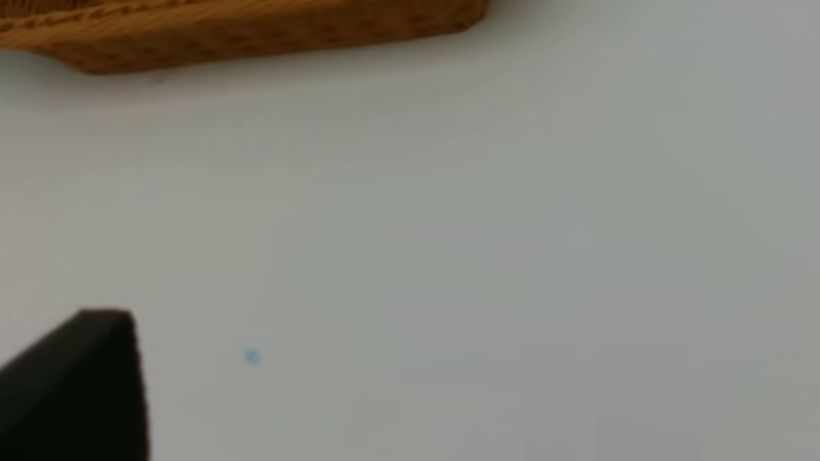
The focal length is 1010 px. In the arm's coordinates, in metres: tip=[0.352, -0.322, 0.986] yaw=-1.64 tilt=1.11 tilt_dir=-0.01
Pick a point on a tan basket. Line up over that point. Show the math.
Tan basket: pixel (251, 19)
Going straight down, the gripper lands: below the picture
Offset right in the picture ~ -0.146 m
Offset up in the picture ~ 0.306 m
Picture right, in the arm's axes = (cos(yaw), sin(yaw)) = (cos(-1.64), sin(-1.64)) = (-0.069, -0.998)
Picture up, in the arm's axes = (-sin(yaw), cos(yaw)) = (0.998, -0.069)
Move = offset right * picture right + offset up * picture up = -0.146 * (-0.069, -0.998) + 0.306 * (0.998, -0.069) = (0.315, 0.125) m
Goal = tip + move = (0.352, -0.322) + (0.315, 0.125) = (0.667, -0.197) m
Length of the move = sqrt(0.315**2 + 0.125**2) = 0.339 m
Lined up already (within 0.02 m)? 0.339 >= 0.02, so no
